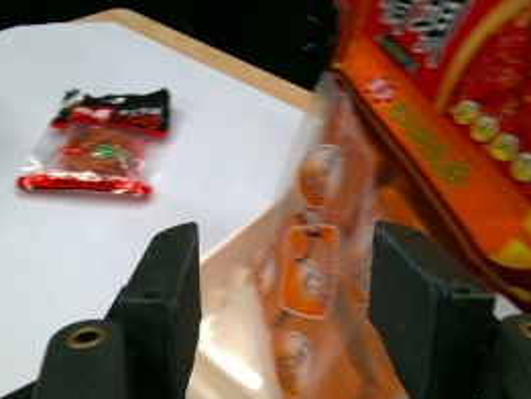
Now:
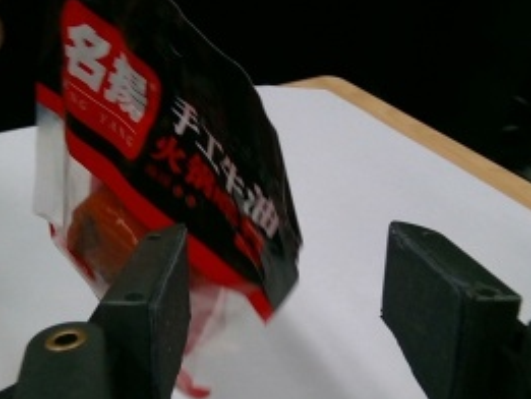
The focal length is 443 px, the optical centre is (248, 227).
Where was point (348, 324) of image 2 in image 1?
[149, 218]
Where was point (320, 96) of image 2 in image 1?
[109, 30]
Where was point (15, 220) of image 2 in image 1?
out of view
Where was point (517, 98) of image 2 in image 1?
[310, 18]
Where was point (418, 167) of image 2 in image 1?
[202, 84]
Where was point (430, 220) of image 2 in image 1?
[213, 126]
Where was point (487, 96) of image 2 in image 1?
[284, 19]
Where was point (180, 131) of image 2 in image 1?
moved
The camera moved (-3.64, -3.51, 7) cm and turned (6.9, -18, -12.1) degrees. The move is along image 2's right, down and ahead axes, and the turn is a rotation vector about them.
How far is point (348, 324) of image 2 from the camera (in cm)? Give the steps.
Match in image 1: (149, 218)
Lens distortion: small
Corrected for the turn = (149, 218) rotated by (-6.9, 18, 12.1) degrees = (287, 266)
Disparity in x = 287 − 348 = -61 px
Pixels from centre = 287 − 248 = 39 px
Depth = (focal length × move right − pixels from centre × move ahead) / disparity = (443 × (-3.64) − 39 × 7) / (-61) = (-1612.52 − 273) / (-61) = -1885.52 / (-61) = 30.9 cm
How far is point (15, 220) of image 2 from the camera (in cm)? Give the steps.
Match in image 1: out of view, so can't triangulate
Estimated depth ≈ 39.1 cm
